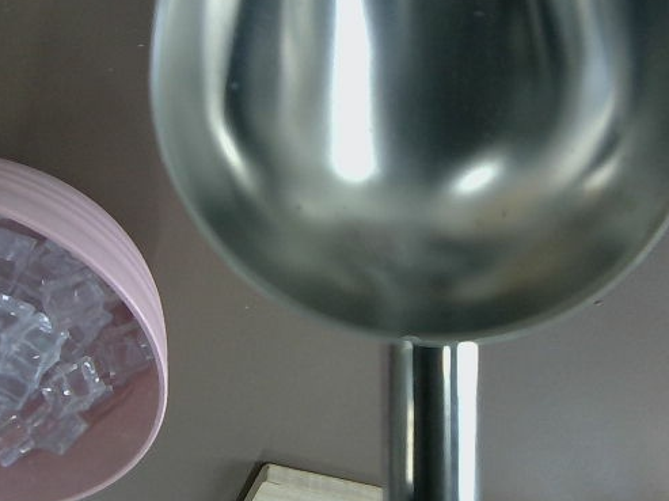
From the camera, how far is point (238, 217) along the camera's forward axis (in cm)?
10.7

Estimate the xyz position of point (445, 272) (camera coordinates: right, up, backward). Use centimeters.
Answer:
(1.7, -0.3, -9.7)

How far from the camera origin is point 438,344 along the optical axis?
0.080 metres

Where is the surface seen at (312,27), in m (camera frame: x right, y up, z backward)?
(-0.004, 0.036, -0.101)

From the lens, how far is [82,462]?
13.92 inches

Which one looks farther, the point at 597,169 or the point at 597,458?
the point at 597,458

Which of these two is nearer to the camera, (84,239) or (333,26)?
(333,26)

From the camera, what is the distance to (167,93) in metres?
0.115

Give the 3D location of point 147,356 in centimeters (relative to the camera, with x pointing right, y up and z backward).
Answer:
(-10.3, -5.8, -35.3)

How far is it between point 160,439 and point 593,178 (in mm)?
420

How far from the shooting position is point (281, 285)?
0.340ft

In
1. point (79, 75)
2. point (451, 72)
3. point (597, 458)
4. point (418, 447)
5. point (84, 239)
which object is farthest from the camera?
point (597, 458)

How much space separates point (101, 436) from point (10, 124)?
17.4 cm

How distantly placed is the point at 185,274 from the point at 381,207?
0.302 m

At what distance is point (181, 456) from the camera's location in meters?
0.472

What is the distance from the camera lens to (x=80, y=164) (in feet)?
1.125

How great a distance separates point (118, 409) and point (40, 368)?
4.8 cm

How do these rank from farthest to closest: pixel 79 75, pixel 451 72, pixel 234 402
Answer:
pixel 234 402
pixel 79 75
pixel 451 72

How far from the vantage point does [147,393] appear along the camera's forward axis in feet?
1.119

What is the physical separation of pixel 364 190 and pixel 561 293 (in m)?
0.042

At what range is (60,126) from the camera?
1.085 feet

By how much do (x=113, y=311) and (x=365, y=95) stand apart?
27.6 cm

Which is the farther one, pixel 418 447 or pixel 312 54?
pixel 312 54
